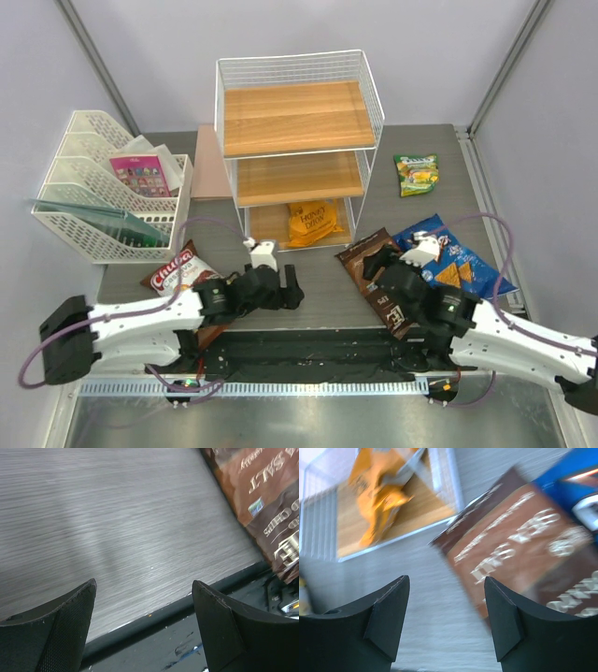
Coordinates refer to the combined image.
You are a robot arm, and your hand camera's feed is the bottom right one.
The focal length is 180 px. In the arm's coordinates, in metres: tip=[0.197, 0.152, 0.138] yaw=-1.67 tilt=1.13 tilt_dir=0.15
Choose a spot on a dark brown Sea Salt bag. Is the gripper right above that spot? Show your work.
Dark brown Sea Salt bag: pixel (518, 541)
Going straight down, the gripper lands at: (481, 587)
Gap right in the picture ≈ 0.050 m
Gap up in the picture ≈ 0.051 m
Picture right, in the arm's axes = (cos(yaw), sin(yaw)) = (cos(-1.67), sin(-1.67)) = (-0.099, -0.995)
Picture up, in the arm's axes = (-sin(yaw), cos(yaw)) = (0.995, -0.099)
Move = gap right · picture right + gap up · picture up = 0.050 · (-0.099, -0.995) + 0.051 · (0.995, -0.099) = (0.046, -0.055) m
Target = tip + move = (0.197, 0.152) + (0.046, -0.055) = (0.243, 0.097) m
Length of the move = √(0.046² + (-0.055)²) = 0.072 m
Lined up (within 0.02 m)? 0.072 ≥ 0.02, so no
